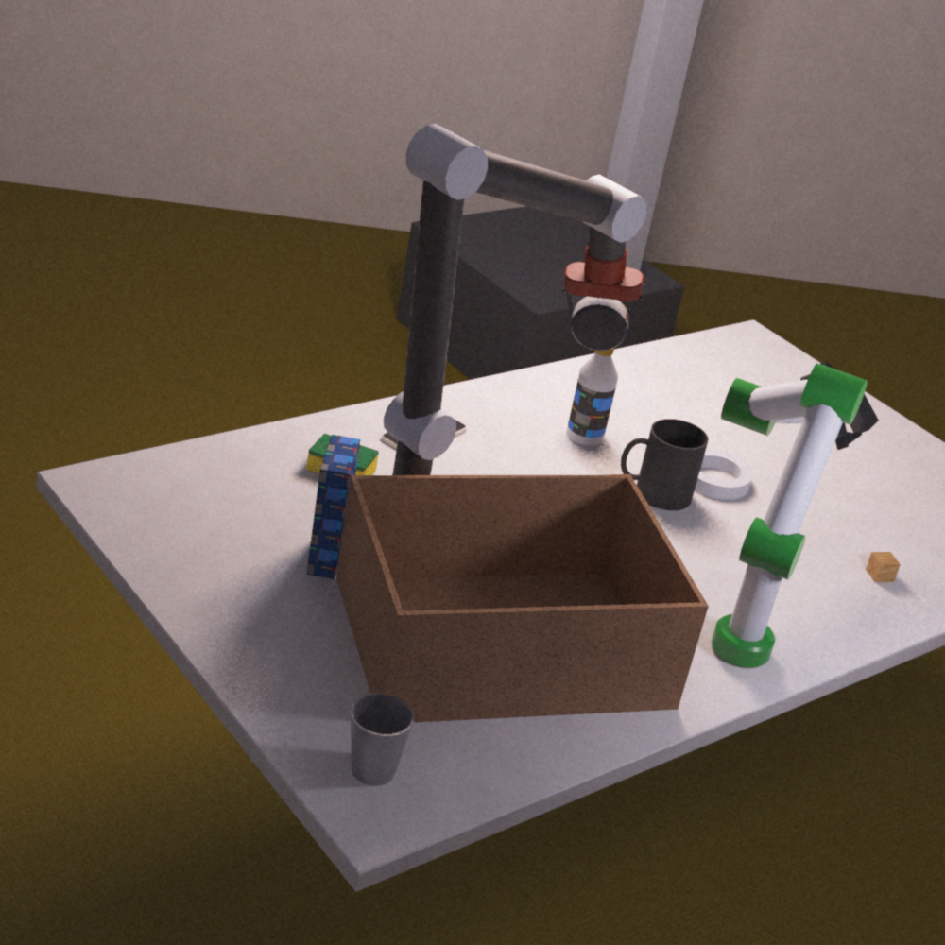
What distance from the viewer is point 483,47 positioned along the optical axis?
4.709 m

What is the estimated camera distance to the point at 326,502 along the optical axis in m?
2.126

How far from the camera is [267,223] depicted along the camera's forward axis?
192.56 inches

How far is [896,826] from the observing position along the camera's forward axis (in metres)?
3.019

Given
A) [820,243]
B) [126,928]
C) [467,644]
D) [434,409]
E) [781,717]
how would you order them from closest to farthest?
[467,644] → [434,409] → [126,928] → [781,717] → [820,243]

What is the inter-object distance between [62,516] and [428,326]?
60.4cm

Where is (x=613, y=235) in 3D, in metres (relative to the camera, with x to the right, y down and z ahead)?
(0.197, -0.331, 2.218)

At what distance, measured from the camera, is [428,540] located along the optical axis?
86.15 inches

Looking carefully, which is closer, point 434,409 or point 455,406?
point 434,409

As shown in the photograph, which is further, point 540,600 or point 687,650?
point 540,600

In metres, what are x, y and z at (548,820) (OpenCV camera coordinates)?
(0.138, 0.632, 2.882)

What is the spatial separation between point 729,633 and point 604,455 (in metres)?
0.511

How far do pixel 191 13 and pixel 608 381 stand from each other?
8.474 ft

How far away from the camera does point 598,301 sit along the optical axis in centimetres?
234.9

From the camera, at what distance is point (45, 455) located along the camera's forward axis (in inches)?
142.59

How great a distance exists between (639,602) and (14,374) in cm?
222.9

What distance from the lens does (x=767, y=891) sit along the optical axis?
2.819 m
